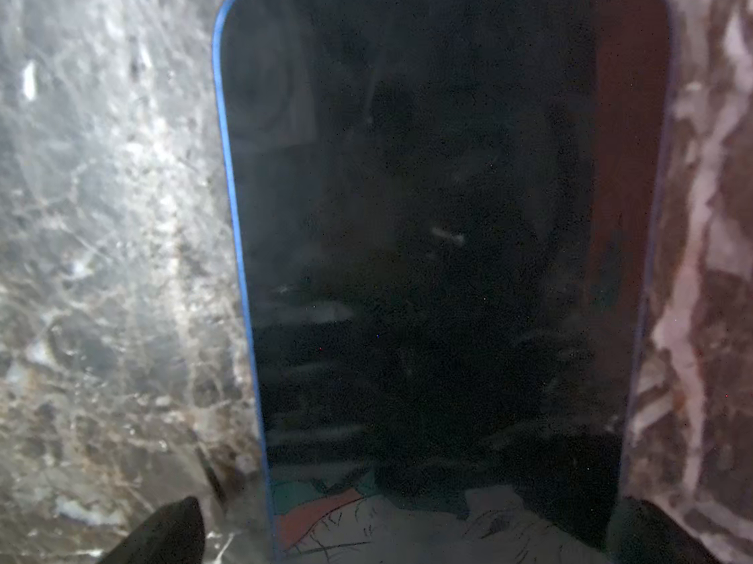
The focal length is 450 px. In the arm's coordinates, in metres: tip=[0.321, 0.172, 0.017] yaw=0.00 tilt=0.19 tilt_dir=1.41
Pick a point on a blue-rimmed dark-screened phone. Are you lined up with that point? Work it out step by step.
Blue-rimmed dark-screened phone: pixel (445, 101)
Where the gripper would land: (403, 502)
Error right in the image ~ 0.006 m
Error up in the image ~ 0.080 m
Image right, in the arm's axes = (cos(yaw), sin(yaw)) = (cos(0.00), sin(0.00)) = (1.000, 0.000)
Image up, in the arm's axes = (-sin(yaw), cos(yaw)) = (0.000, 1.000)
Move = error right * image right + error up * image up = 0.006 * (1.000, 0.000) + 0.080 * (0.000, 1.000) = (0.006, 0.080) m
Target = tip + move = (0.321, 0.172) + (0.006, 0.080) = (0.327, 0.252) m
Distance to move = sqrt(0.006**2 + 0.080**2) = 0.080 m
Lined up (within 0.02 m)? 0.080 >= 0.02, so no
